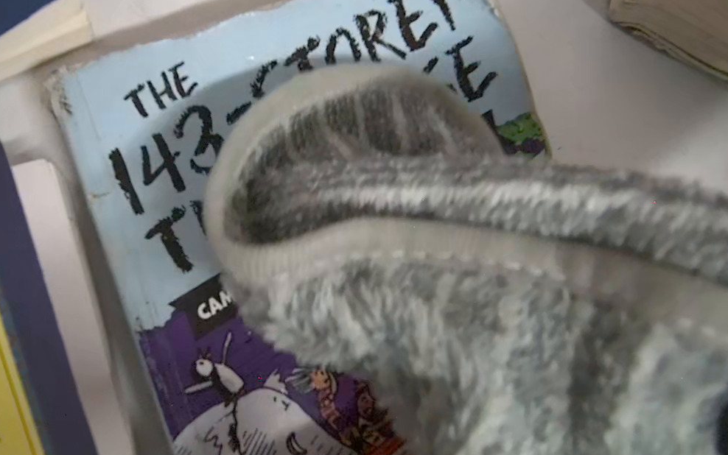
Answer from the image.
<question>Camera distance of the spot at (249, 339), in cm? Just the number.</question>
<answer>12.6</answer>
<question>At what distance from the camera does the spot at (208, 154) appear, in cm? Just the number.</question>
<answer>13.1</answer>
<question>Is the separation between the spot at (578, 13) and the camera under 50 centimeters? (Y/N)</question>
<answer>Y</answer>
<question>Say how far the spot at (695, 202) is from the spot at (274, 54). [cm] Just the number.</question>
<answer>10.3</answer>
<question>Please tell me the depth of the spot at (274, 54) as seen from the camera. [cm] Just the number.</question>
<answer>14.2</answer>
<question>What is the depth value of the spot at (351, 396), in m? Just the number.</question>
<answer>0.134</answer>
